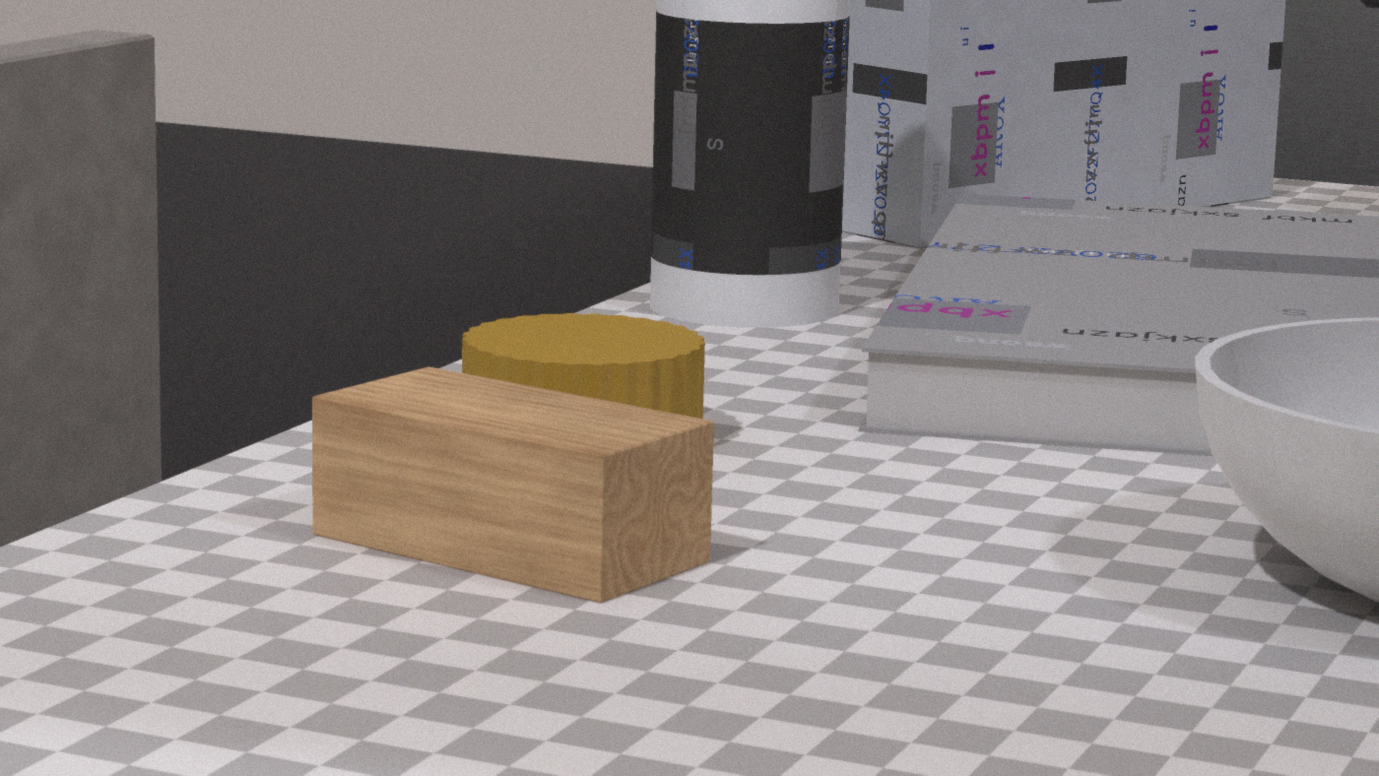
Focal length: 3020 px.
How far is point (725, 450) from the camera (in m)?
0.712
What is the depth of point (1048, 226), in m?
0.900
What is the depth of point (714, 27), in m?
0.833
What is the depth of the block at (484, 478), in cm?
63.2
